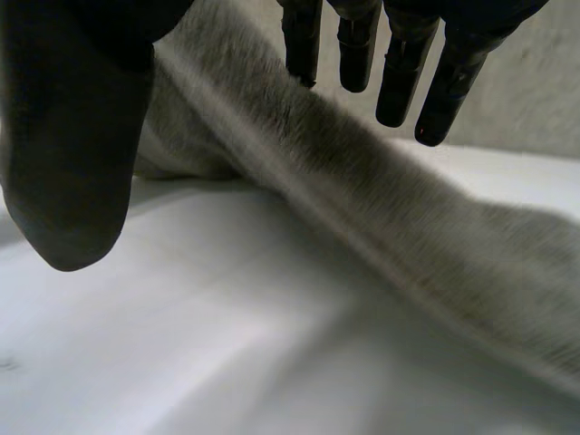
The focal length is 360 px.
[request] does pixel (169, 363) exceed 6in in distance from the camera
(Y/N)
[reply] Y
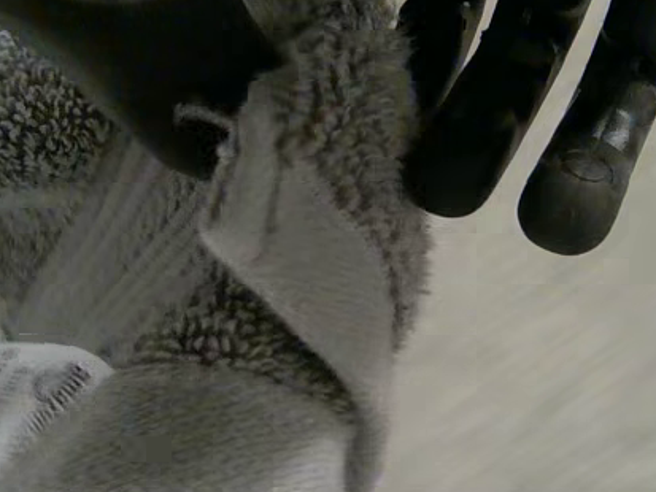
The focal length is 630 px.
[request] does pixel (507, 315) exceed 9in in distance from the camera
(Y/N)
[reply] Y
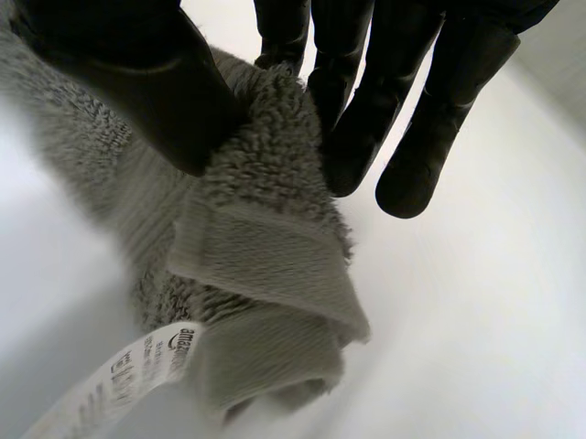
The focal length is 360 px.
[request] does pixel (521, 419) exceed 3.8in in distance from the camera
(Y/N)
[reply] Y
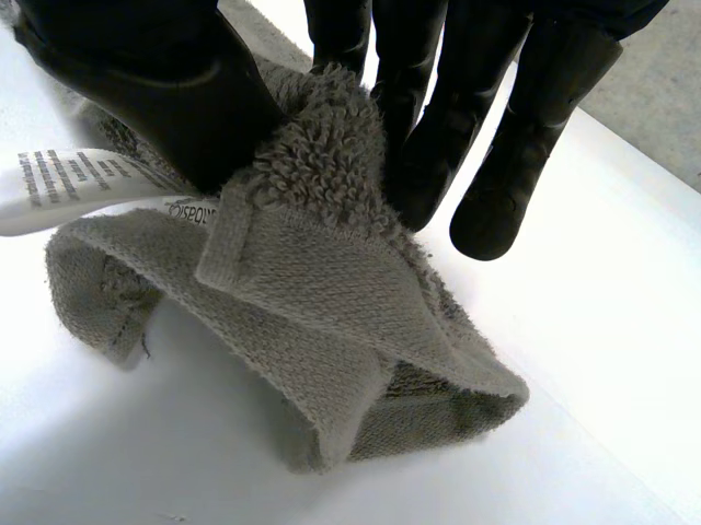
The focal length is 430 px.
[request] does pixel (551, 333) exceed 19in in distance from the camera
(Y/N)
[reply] N
